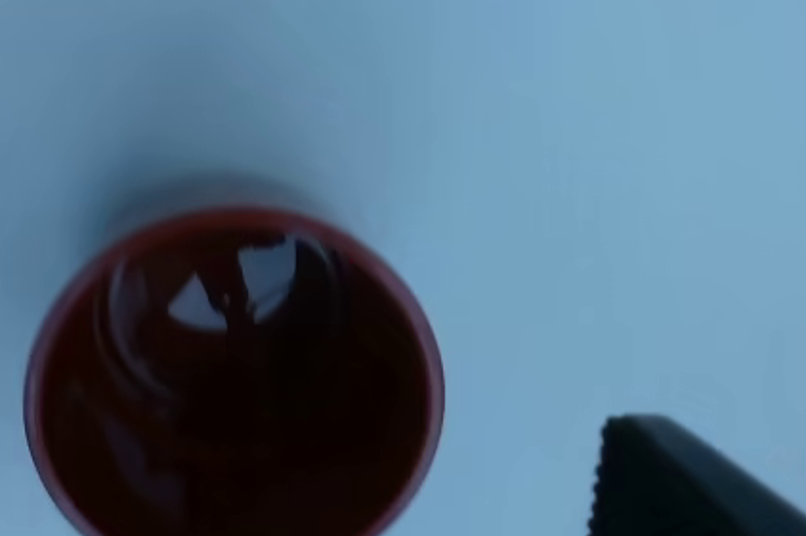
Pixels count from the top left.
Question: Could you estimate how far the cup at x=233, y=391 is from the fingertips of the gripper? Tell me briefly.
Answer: From the end effector fingertips to the cup at x=233, y=391 it is 0.176 m.

